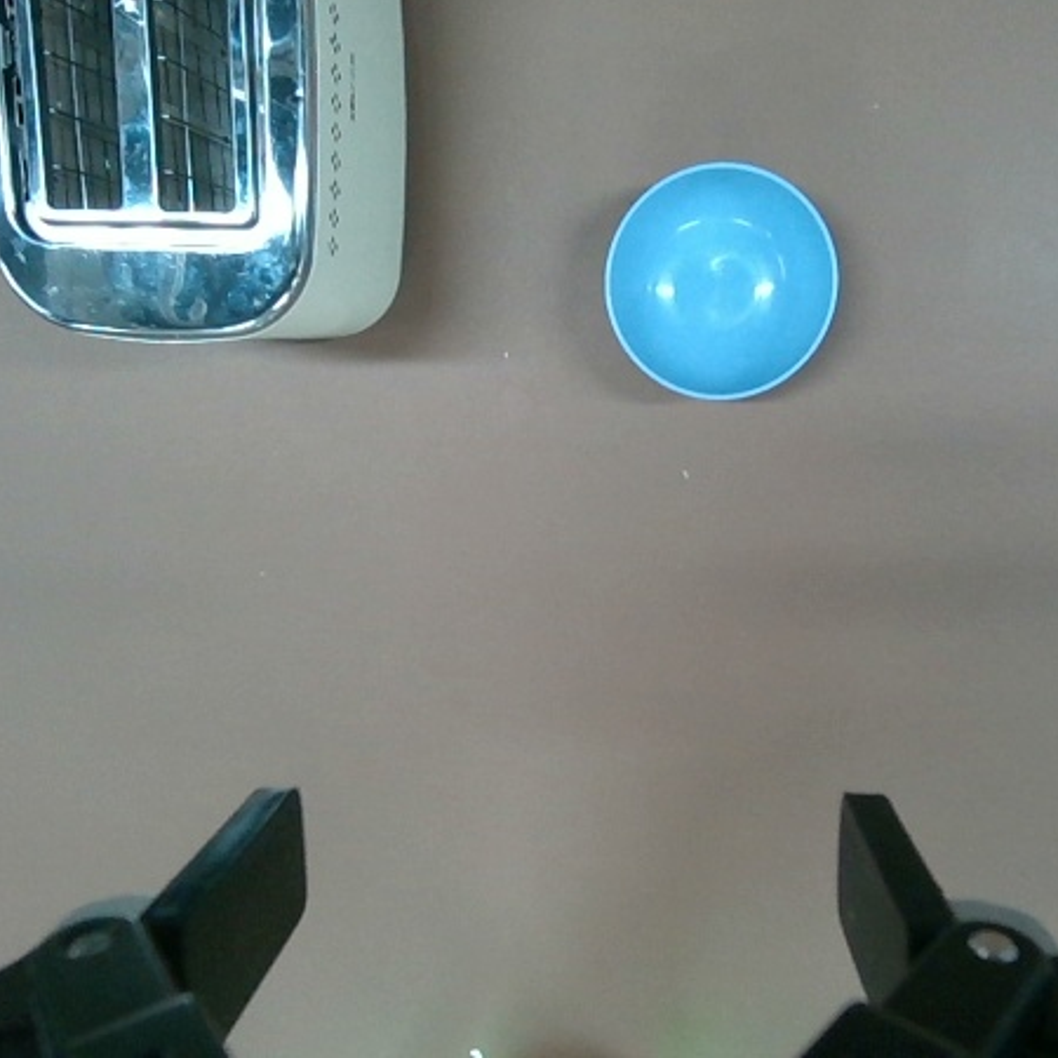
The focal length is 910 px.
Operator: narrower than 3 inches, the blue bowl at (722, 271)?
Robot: No.
